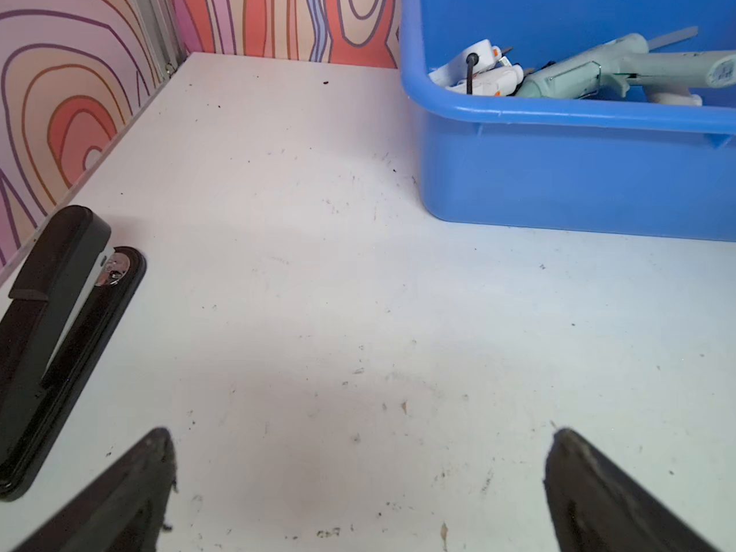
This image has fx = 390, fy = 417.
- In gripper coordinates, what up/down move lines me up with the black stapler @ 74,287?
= down: 49 mm
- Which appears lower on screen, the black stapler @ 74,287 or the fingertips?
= the fingertips
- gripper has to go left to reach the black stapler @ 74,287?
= yes
